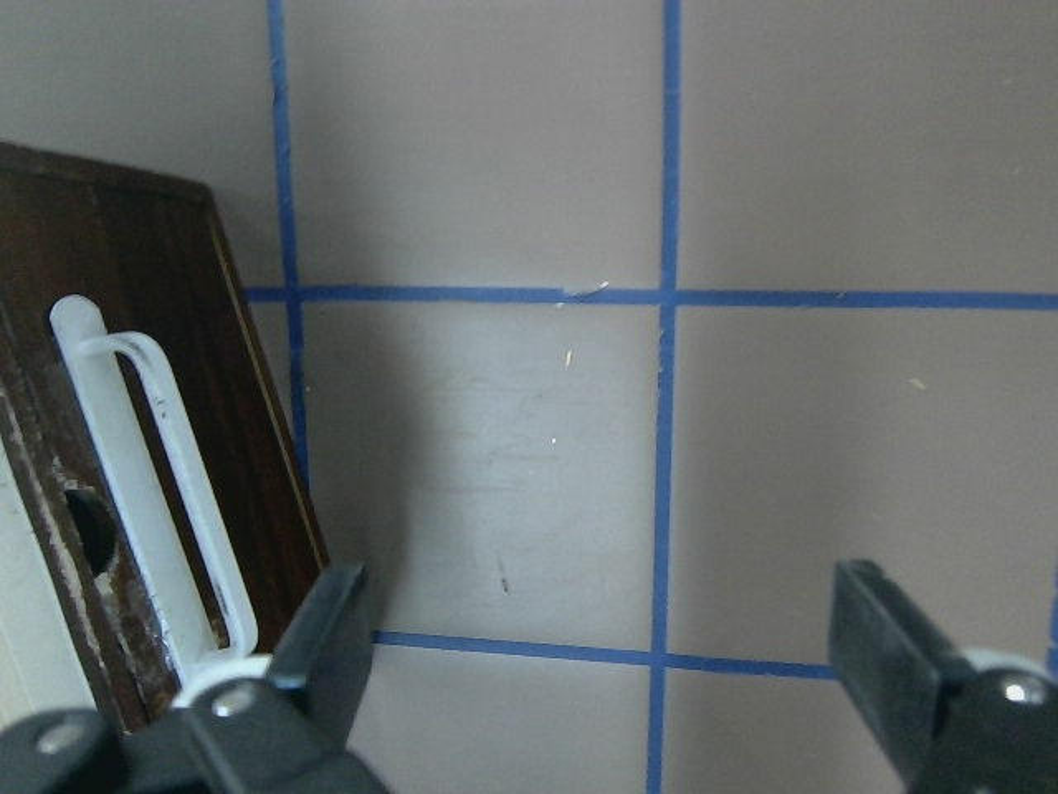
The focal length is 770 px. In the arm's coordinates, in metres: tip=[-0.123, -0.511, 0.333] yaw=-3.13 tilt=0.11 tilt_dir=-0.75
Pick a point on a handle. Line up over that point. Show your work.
Handle: pixel (90, 348)
Spot straight below the gripper: (614, 387)
Error right in the image ~ -0.229 m
Error up in the image ~ 0.039 m
Image right, in the arm's axes = (cos(yaw), sin(yaw)) = (cos(-3.13), sin(-3.13)) = (-1.000, -0.012)
Image up, in the arm's axes = (-sin(yaw), cos(yaw)) = (0.012, -1.000)
Move = error right * image right + error up * image up = -0.229 * (-1.000, -0.012) + 0.039 * (0.012, -1.000) = (0.229, -0.036) m
New position = tip + move = (-0.123, -0.511) + (0.229, -0.036) = (0.106, -0.547) m
Length of the move = sqrt(0.229**2 + (-0.036)**2) = 0.232 m
Lined up already (within 0.02 m)? 0.232 >= 0.02, so no
